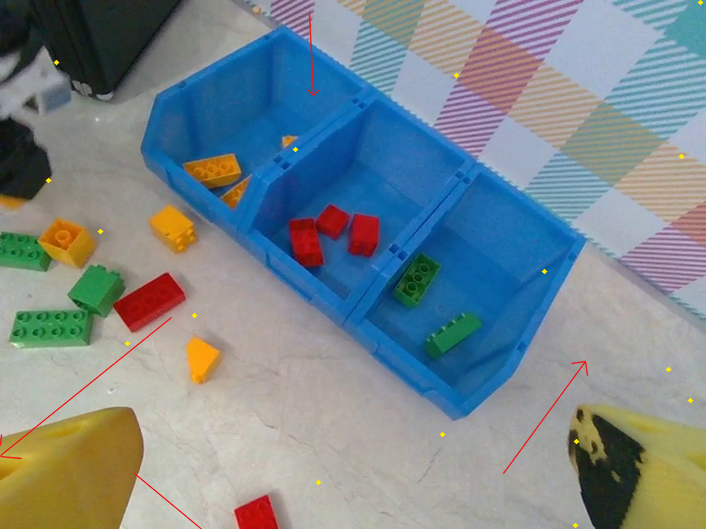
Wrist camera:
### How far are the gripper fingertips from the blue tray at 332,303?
It measures 358 millimetres.

